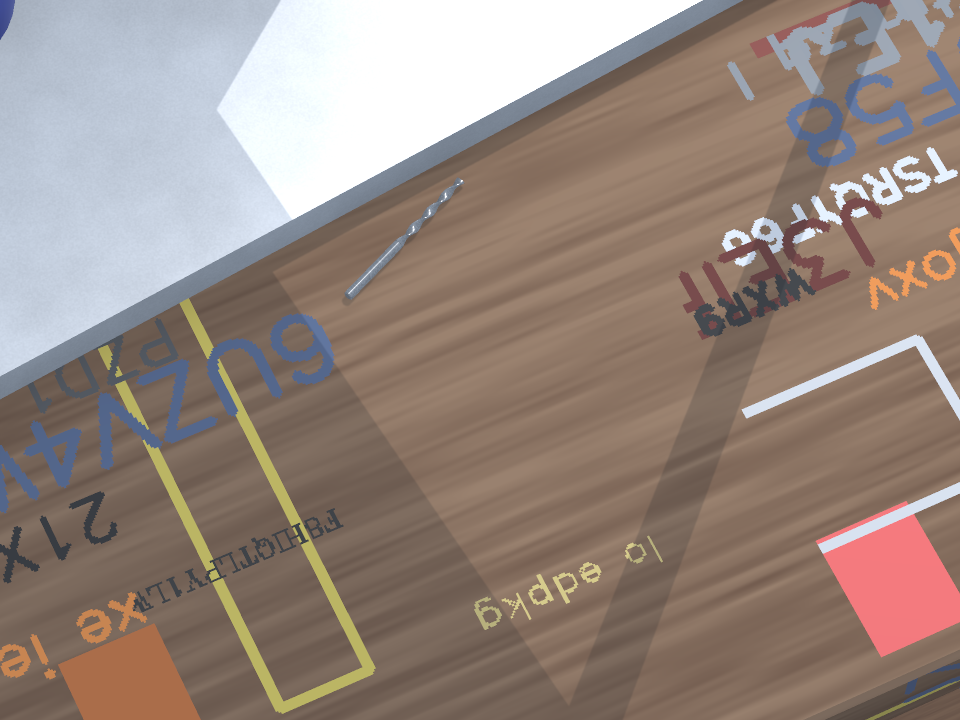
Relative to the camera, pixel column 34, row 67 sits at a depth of 1.27 meters.
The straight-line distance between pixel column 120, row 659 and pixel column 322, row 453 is 0.09 meters.
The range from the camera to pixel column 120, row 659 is 1.19 meters.
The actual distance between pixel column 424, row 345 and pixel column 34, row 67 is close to 0.15 meters.
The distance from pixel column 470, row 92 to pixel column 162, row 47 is 0.10 meters.
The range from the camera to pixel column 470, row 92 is 1.26 meters.
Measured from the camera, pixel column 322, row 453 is 1.22 meters away.
